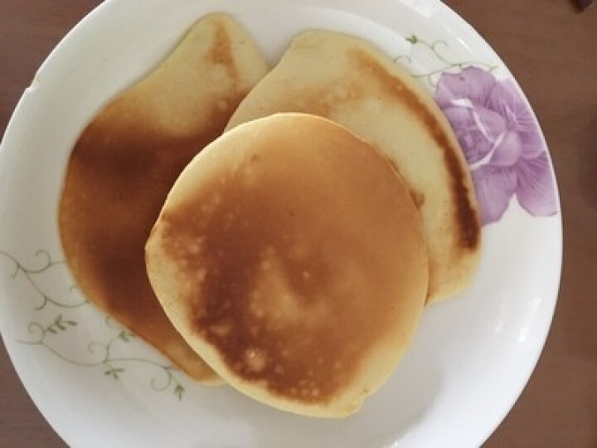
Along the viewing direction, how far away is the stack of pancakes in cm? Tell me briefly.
The depth of the stack of pancakes is 41 cm.
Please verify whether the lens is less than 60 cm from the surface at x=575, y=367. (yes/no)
Yes
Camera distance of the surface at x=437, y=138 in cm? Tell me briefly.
In this image, the depth of the surface at x=437, y=138 is roughly 43 cm.
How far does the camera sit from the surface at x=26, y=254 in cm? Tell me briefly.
From the viewpoint of this photo, the surface at x=26, y=254 is 42 cm away.
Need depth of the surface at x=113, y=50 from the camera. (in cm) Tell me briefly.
The z-distance from the camera to the surface at x=113, y=50 is 42 cm.
